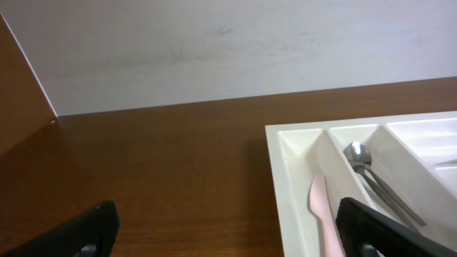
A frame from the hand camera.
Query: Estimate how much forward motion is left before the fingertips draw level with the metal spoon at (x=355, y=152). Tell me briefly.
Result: 0.230m forward.
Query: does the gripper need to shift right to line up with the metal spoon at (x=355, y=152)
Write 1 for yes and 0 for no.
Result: 1
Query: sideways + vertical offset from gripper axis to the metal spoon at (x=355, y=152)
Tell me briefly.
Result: Shift 0.193m right and 0.115m down.
